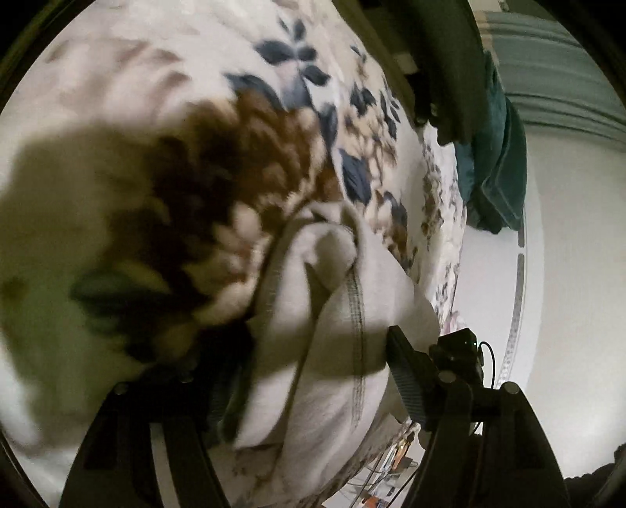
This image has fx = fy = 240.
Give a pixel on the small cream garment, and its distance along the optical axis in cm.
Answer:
column 333, row 313, 11.7cm
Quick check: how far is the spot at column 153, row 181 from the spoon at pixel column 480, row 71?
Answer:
I'd need a view that shows the spoon, and this one doesn't.
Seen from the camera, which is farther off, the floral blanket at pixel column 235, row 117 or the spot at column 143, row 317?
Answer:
The floral blanket at pixel column 235, row 117
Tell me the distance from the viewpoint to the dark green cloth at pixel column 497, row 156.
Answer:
About 62.5cm
